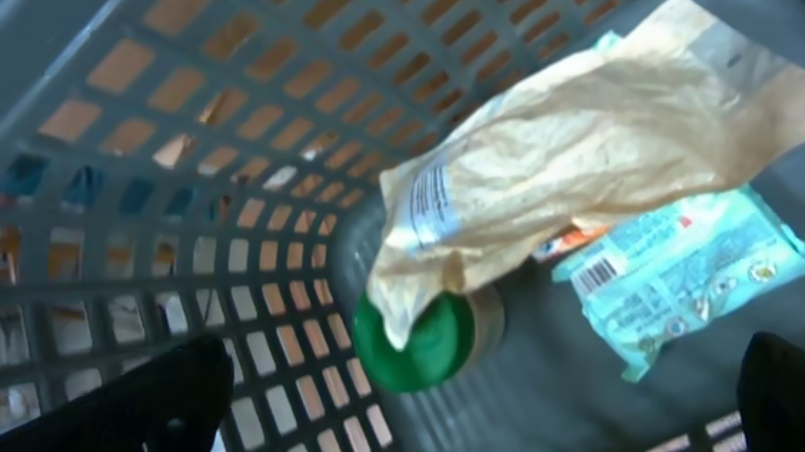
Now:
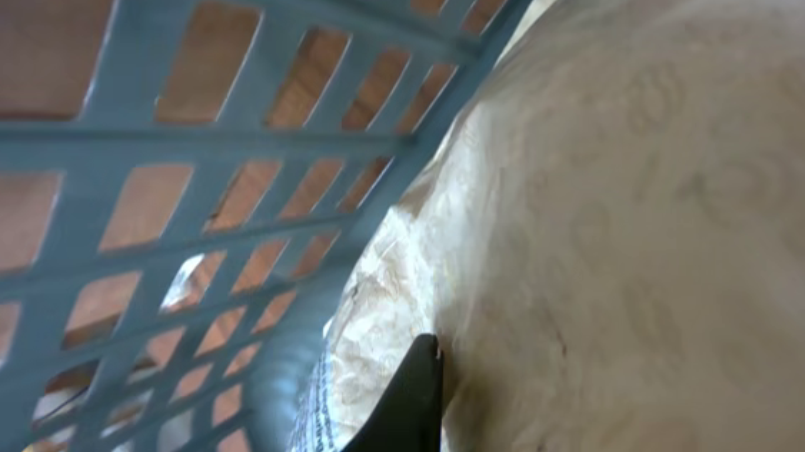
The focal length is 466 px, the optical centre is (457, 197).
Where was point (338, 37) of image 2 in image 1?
[498, 37]
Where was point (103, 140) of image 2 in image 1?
[427, 37]
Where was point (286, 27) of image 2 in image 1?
[488, 26]
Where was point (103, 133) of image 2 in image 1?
[429, 35]
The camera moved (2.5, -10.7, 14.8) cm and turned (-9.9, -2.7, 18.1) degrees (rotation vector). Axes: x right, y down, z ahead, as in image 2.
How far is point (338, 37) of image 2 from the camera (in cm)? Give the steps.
In image 1: (498, 37)
Lens distortion: small
Corrected for the turn = (498, 37) rotated by (9.9, 2.7, -18.1) degrees = (455, -68)
Parallax in x = 455 - 338 = 117 px
Pixels from centre = 455 - 457 = -2 px
Depth = (focal length · move right - pixels from centre · move ahead) / parallax = (466 · 2.5 - (-2) · 14.8) / 117 = (1165 - (-29.6)) / 117 = 1194.6 / 117 = 10.2 cm
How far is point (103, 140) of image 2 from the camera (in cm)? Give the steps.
In image 1: (427, 37)
Lens distortion: small
Corrected for the turn = (427, 37) rotated by (9.9, 2.7, -18.1) degrees = (382, -42)
Parallax in x = 382 - 103 = 279 px
Pixels from centre = 382 - 457 = -75 px
Depth = (focal length · move right - pixels from centre · move ahead) / parallax = (466 · 2.5 - (-75) · 14.8) / 279 = (1165 - (-1110)) / 279 = 2275 / 279 = 8.2 cm
